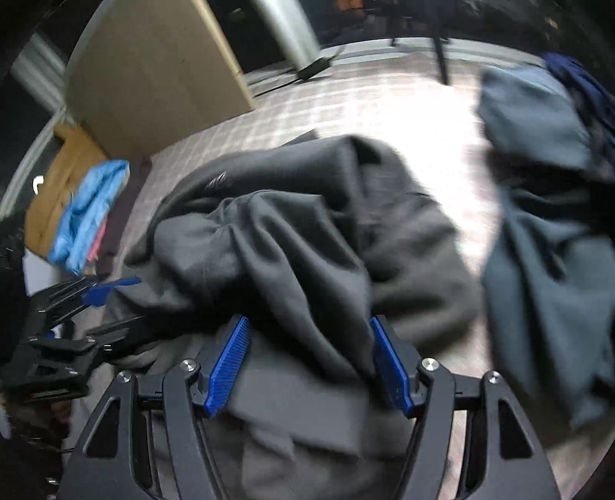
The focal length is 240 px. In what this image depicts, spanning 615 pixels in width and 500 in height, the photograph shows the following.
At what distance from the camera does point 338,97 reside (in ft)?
0.81

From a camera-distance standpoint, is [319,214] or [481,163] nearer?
[319,214]

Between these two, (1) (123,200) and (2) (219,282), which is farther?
(1) (123,200)

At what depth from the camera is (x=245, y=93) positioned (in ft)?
1.01

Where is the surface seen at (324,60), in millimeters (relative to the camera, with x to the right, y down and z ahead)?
(32, -335, 300)

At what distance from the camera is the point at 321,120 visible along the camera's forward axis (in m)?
0.24

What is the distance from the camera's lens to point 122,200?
36.0 centimetres

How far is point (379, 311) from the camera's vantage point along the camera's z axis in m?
0.10

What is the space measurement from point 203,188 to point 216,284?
0.242 feet

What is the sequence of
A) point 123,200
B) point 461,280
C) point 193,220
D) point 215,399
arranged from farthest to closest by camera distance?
point 123,200 > point 193,220 > point 461,280 > point 215,399

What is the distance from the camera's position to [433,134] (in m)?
0.17

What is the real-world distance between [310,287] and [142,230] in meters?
0.35

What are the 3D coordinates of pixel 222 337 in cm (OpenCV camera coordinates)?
(-3.7, 3.5, 9.4)

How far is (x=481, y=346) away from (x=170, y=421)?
0.15m

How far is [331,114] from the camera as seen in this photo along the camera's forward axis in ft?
0.78

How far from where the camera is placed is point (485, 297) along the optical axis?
0.369ft

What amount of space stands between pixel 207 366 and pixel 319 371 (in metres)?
0.05
